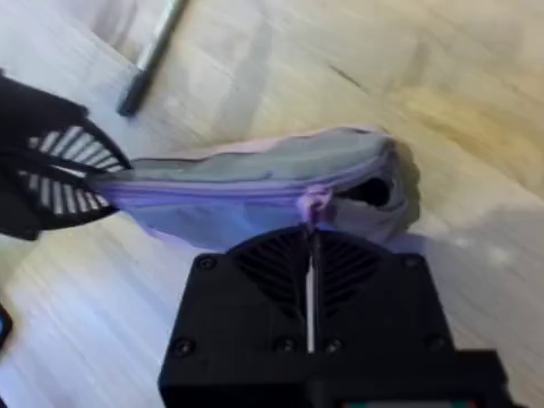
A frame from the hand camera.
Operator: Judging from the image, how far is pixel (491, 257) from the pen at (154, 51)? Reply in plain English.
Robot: My estimate is 31.8 cm.
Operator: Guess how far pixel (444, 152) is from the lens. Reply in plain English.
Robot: I'd estimate 26.7 cm.
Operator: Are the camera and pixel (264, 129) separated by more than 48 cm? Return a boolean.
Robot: False
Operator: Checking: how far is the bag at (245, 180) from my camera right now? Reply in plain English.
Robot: Close to 22.7 cm.
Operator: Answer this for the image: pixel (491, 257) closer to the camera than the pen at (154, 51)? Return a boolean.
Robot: True
